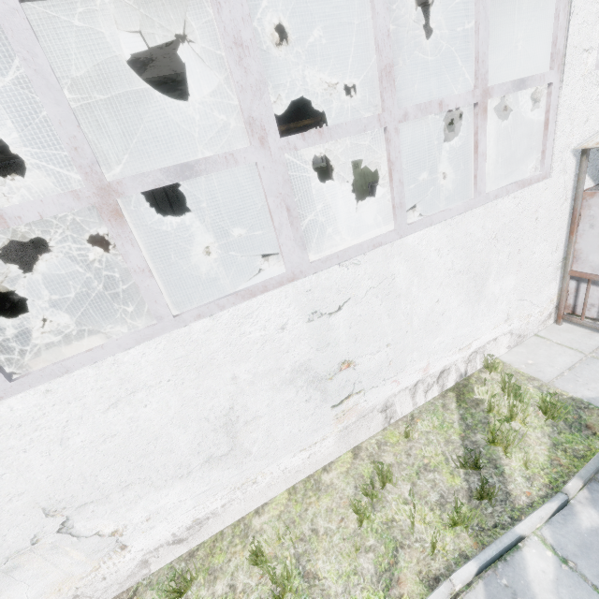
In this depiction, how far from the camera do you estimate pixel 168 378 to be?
112 inches

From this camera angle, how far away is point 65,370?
2.49 meters

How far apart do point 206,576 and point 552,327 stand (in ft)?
21.5

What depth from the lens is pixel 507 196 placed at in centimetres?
399

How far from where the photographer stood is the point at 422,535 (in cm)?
315

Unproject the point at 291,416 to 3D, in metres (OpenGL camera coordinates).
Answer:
(-0.10, -1.42, -3.62)

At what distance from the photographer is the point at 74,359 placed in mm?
2492

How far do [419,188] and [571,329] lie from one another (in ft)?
30.5

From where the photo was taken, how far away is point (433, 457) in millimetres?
3877

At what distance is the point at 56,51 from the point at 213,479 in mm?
9041

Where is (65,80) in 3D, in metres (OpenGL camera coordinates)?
(-6.18, 5.79, -7.93)

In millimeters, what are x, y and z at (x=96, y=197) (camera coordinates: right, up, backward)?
(-1502, 760, -2221)

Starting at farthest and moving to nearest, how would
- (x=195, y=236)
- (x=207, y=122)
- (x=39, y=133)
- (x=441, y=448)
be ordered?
(x=207, y=122) → (x=39, y=133) → (x=195, y=236) → (x=441, y=448)

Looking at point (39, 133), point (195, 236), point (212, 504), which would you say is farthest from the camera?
point (39, 133)

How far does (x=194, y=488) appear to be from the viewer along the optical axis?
132 inches

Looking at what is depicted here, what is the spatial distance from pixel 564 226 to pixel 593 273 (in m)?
1.02

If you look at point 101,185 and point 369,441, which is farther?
point 369,441

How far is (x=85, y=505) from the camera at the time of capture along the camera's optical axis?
289cm

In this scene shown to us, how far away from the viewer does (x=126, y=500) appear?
3.05m

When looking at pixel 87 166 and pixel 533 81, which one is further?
pixel 533 81

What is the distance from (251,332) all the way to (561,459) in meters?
3.89

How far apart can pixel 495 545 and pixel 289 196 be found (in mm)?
3848

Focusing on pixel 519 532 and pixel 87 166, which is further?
pixel 519 532
